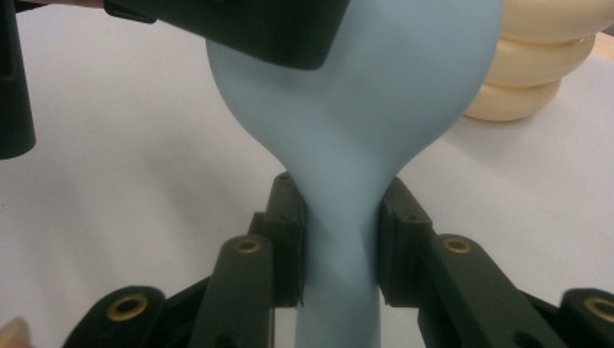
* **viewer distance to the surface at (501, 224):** 0.20 m
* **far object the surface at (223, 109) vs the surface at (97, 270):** the surface at (223, 109)
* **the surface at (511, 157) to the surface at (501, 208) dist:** 0.05 m
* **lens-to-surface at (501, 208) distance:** 0.20 m
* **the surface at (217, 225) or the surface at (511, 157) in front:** the surface at (217, 225)
